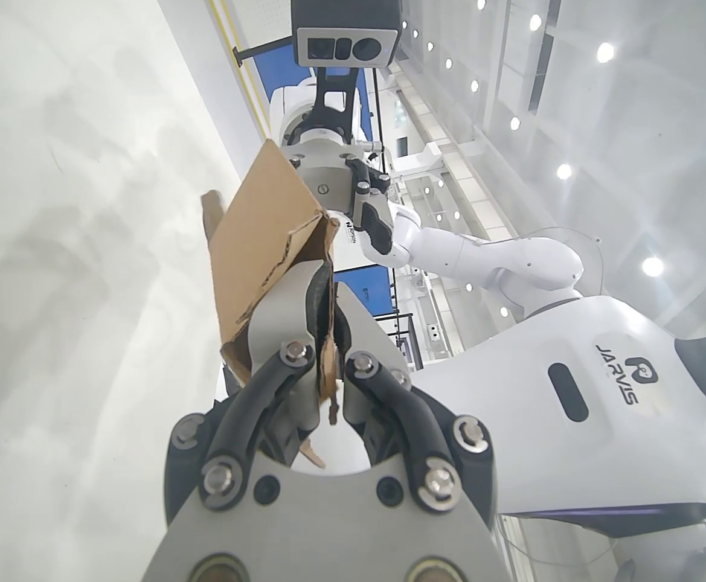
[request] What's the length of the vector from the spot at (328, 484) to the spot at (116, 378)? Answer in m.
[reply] Roughly 0.266m in a straight line.
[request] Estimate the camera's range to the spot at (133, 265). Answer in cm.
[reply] 27.0cm from the camera.
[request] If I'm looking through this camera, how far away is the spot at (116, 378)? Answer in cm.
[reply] Maybe 23.1cm.
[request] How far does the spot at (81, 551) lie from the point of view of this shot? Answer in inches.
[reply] 6.6in, roughly.
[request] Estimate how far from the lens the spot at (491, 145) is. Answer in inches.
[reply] Maybe 206.9in.
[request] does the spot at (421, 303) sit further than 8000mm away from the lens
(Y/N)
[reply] N
